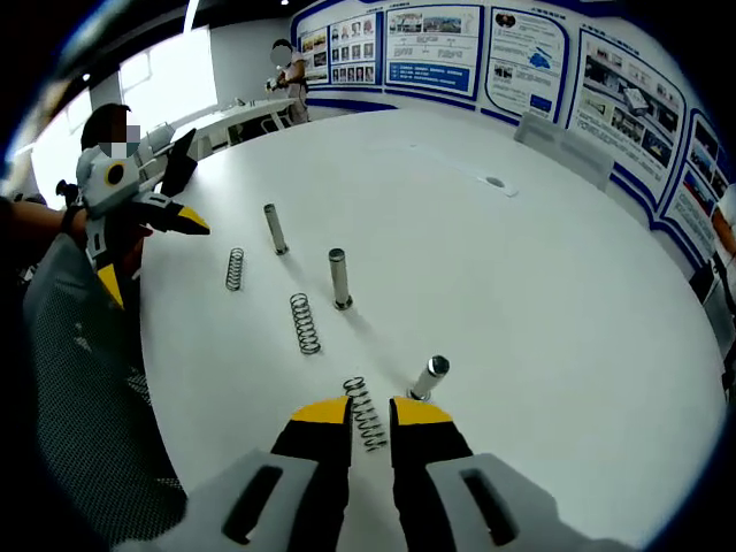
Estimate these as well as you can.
* **the point at (274, 145) depth estimate:** 531 mm.
* **viewer distance to the point at (438, 117):** 835 mm.
* **the point at (551, 384) camera distance:** 155 mm.
* **the point at (438, 117) distance from the point at (349, 343):** 1042 mm.
* **farther from viewpoint the point at (320, 255) vs the point at (211, 151):** The point at (211, 151).
* **estimated 3D distance, the point at (320, 255) to the point at (551, 384):** 259 mm.
* **the point at (243, 321) depth:** 194 mm.
